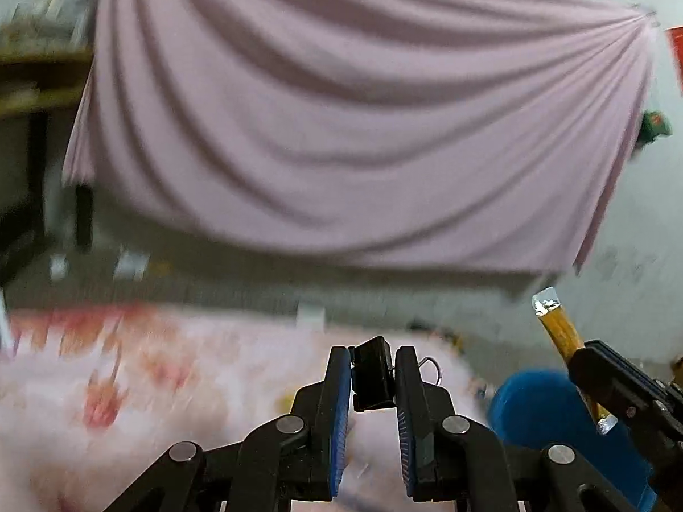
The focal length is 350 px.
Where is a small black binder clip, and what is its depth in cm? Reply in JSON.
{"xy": [371, 376], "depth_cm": 11.9}
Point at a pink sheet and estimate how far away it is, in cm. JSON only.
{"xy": [356, 102], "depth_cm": 88.5}
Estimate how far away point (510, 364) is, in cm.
125.2
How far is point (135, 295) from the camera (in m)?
0.909
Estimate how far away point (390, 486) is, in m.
0.198
